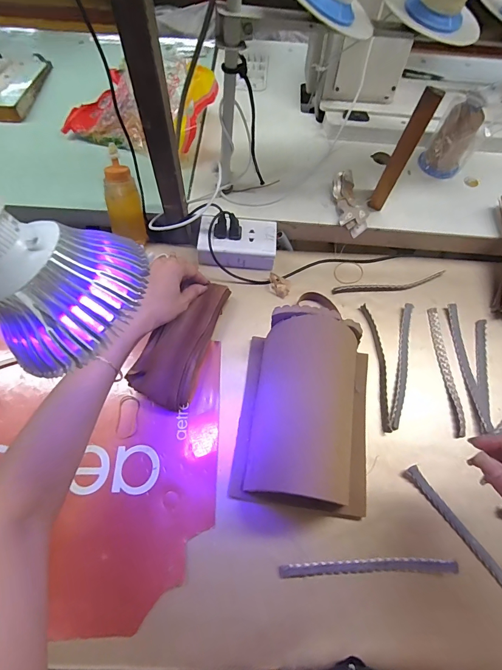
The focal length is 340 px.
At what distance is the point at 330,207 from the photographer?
56.2cm

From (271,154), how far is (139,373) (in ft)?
1.471

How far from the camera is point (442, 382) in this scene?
0.478 meters

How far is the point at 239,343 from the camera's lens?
0.490 meters

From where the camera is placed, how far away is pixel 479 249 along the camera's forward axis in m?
0.553

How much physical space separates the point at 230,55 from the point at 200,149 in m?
0.211

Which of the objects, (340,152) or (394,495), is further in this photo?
(340,152)

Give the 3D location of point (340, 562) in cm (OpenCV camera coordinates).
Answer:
(10.0, 25.3, 38.0)

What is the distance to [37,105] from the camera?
0.647 meters

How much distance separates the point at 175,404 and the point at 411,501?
1.024 feet

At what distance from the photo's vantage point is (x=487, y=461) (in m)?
0.291

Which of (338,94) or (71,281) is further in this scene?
(338,94)

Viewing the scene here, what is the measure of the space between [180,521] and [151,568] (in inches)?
2.05

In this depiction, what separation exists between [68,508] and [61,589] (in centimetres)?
7.6

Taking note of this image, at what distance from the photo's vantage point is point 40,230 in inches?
6.35

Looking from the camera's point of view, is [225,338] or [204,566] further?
[225,338]

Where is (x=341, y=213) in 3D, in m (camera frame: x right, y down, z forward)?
(0.146, -0.195, 0.550)

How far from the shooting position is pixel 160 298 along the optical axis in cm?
40.3

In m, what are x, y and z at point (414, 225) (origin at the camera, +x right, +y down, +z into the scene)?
(0.274, -0.183, 0.574)

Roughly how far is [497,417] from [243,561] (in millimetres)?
371

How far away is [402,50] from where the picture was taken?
0.589 metres

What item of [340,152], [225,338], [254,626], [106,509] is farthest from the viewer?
[340,152]

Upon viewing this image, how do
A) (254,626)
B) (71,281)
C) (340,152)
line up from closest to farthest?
1. (71,281)
2. (254,626)
3. (340,152)
